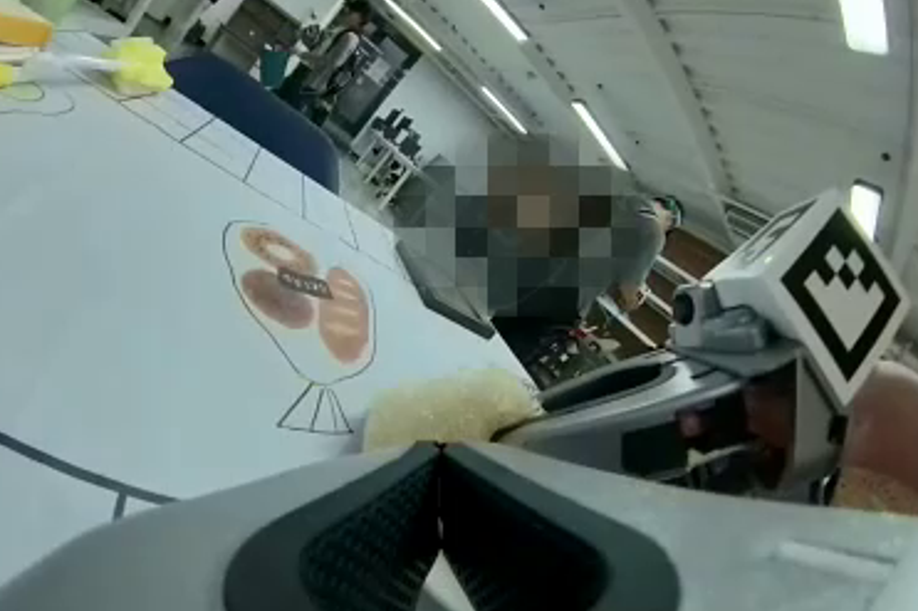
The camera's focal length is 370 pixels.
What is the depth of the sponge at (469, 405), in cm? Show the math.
True size ~ 8.0 cm
Opposite edges: (367, 415), (537, 400)
Size in the image = sqrt((537 - 367)**2 + (415 - 400)**2) = 171 px
Depth = focal length * true size / size in the image = 370 * 8.0 / 171 = 17.3 cm
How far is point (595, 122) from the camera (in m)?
4.068
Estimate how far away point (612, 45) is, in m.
2.961
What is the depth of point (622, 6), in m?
2.243
